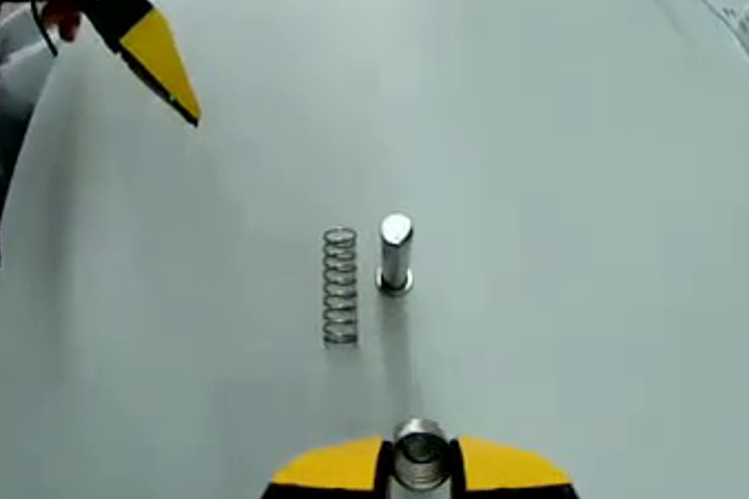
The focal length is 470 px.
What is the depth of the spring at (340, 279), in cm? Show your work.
True size: about 5.7 cm
Edges: (340, 227), (340, 344)
Size in the image = 344 - 227 = 117 px
Depth = focal length * true size / size in the image = 470 * 5.7 / 117 = 22.9 cm
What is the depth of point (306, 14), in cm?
29.2
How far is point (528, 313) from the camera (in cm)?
21.5
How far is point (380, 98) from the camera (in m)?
0.263
